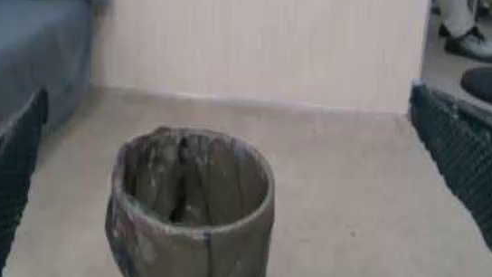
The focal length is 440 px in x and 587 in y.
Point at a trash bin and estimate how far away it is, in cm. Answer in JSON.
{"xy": [192, 253], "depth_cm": 56.6}
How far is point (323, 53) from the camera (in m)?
1.620
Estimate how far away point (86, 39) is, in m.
1.554
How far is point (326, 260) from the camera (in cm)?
94.8
